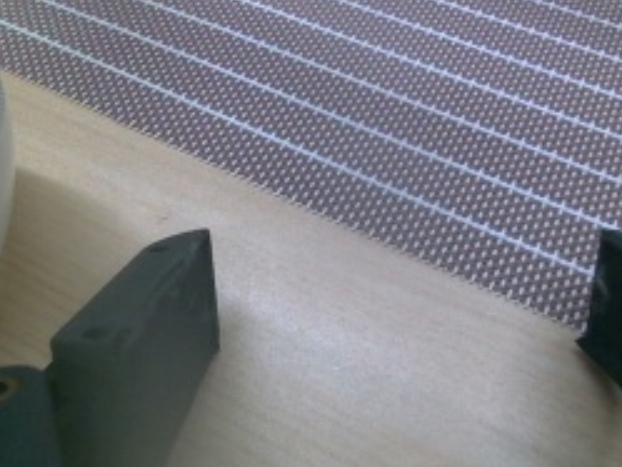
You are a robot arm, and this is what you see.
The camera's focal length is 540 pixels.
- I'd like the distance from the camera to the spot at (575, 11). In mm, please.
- 145mm
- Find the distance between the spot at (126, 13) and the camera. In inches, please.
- 6.1in
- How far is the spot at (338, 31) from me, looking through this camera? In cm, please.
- 14.7cm
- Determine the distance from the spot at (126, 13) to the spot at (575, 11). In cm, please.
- 12.5cm
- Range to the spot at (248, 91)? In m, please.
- 0.138m
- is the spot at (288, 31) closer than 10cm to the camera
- no
